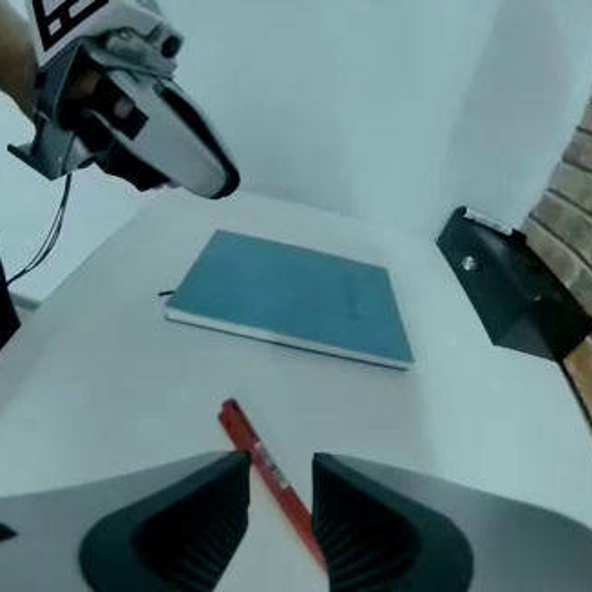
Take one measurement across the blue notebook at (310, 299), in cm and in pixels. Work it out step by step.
True size ≈ 20.9 cm
Endpoints: (188, 273), (401, 319)
Size in the image = √((401 − 188)² + (319 − 273)²) = 218 px
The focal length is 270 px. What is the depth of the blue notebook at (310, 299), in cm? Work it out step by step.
Distance from the camera = focal length × true size ÷ size in the image = 270 × 20.9 ÷ 218 = 25.9 cm
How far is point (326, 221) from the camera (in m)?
0.41
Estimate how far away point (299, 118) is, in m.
0.36
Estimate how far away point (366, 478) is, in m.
0.08
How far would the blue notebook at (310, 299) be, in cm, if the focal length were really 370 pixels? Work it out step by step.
Distance from the camera = focal length × true size ÷ size in the image = 370 × 20.9 ÷ 218 = 35.5 cm
